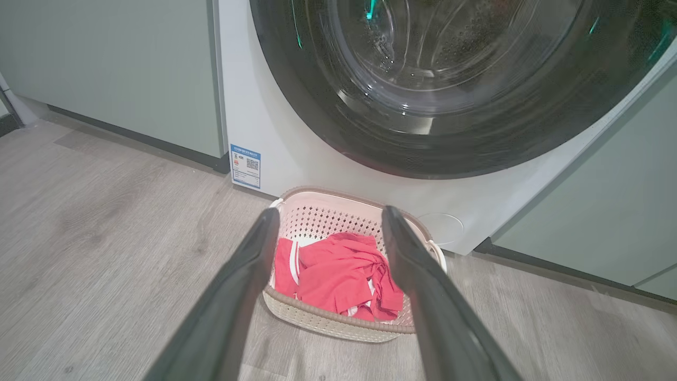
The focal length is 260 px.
- Checking: how far is the washing machine door at (318, 106) from my camera right now?
- 16.6 inches
- If you measured from the camera, would the white washing machine at (275, 138) or the spot at (398, 255) be closer?
- the spot at (398, 255)
- depth check: the spot at (205, 158) beyond the spot at (65, 356)?
- yes
- i need the depth for the spot at (149, 290)
- 18.7 inches
- farther from camera: the spot at (303, 46) or the spot at (293, 210)?
- the spot at (293, 210)
- Please verify whether the lens is less than 30 inches from the spot at (429, 81).
- yes
- Please compute the straight-line distance between the white washing machine at (275, 138) and the washing machine door at (318, 106).
- 5.6 inches
